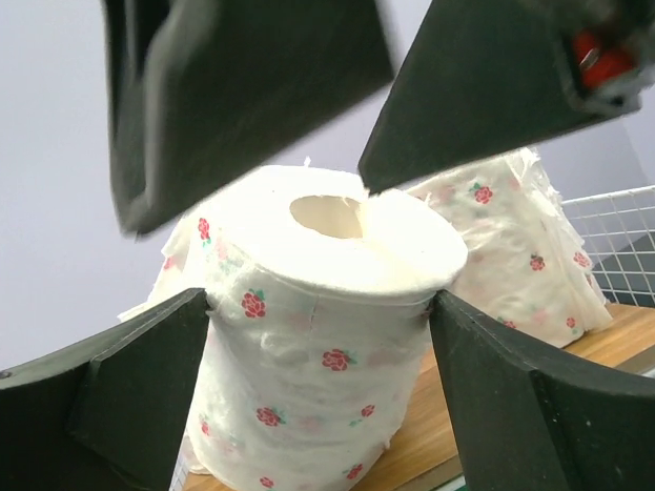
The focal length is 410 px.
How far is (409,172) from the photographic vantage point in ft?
0.460

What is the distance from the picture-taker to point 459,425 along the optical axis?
0.367 feet

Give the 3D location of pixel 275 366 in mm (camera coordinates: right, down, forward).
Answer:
(-17, 39, 134)

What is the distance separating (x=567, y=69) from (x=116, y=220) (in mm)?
584

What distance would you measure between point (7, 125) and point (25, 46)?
105mm

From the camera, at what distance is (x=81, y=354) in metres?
0.086

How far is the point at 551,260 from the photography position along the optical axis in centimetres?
22.3

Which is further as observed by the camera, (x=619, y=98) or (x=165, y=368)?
(x=165, y=368)

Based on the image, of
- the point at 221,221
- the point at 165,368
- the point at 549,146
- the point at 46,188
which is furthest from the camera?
the point at 549,146

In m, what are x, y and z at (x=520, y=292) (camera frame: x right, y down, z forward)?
(0.106, 0.026, 0.224)

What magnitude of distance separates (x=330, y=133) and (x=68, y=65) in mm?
362

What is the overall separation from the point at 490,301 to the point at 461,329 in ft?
0.423

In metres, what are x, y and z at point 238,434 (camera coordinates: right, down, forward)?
(-0.034, 0.071, 0.154)

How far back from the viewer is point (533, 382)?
71 millimetres

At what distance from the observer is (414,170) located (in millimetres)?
138

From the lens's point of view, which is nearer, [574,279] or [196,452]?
[196,452]

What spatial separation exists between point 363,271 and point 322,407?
5.1 centimetres

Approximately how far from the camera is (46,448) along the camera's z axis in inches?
2.60

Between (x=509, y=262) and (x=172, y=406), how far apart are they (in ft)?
0.599

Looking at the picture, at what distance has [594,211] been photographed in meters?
0.688

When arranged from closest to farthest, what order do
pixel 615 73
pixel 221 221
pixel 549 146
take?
pixel 615 73, pixel 221 221, pixel 549 146

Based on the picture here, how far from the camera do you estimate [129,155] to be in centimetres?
7.9

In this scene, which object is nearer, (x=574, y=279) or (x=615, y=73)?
(x=615, y=73)
